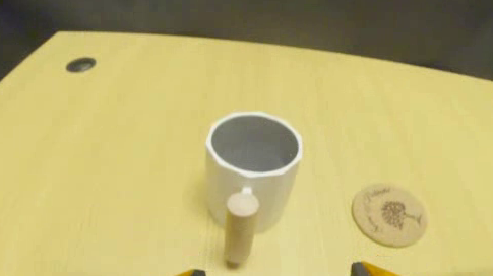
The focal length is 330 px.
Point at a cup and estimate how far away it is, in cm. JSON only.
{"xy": [251, 144], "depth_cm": 32.2}
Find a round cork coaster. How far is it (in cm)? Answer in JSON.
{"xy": [387, 207], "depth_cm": 34.6}
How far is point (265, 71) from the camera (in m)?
0.574
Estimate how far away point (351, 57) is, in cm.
68.9
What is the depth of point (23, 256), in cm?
22.5
